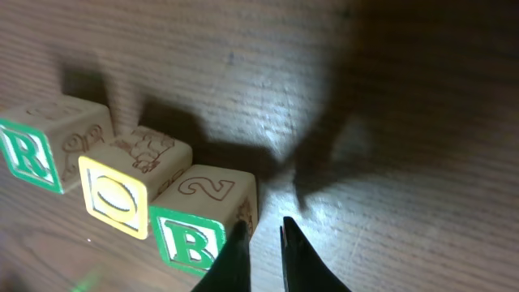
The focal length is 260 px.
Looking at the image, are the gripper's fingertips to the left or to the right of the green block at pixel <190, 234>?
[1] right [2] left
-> [1] right
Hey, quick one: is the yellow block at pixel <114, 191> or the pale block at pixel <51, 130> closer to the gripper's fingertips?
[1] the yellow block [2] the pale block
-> [1] the yellow block
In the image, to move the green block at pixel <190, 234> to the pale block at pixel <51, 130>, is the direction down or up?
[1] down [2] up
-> [2] up
